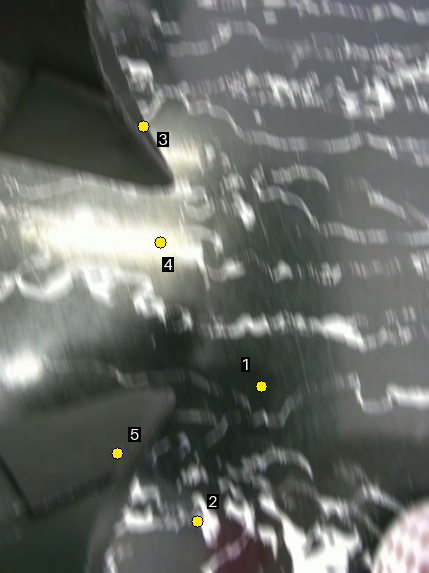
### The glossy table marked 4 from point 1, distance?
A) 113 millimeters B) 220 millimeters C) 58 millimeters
A)

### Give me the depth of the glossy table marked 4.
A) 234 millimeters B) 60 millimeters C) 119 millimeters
A)

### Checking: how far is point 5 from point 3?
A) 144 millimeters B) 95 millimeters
B)

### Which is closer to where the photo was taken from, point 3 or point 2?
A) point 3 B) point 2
A)

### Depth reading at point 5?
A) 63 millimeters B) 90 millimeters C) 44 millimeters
B)

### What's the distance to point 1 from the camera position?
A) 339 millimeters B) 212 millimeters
B)

